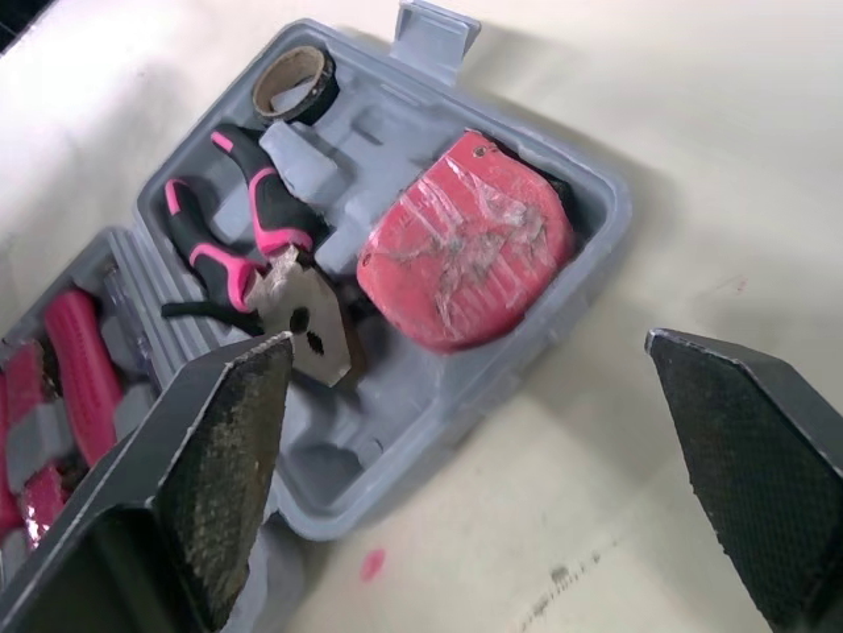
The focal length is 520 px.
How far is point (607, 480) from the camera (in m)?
0.11
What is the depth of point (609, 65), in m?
0.15
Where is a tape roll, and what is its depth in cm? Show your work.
Pixel: (297, 89)
Edge pixels: (266, 120), (330, 56)
Apparent size = sqrt((330 - 266)^2 + (120 - 56)^2) = 91 px
Real size ≈ 3.5 cm
Distance from the camera = focal length * real size / apparent size = 520 * 3.5 / 91 = 20.0 cm
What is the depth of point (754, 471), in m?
0.07
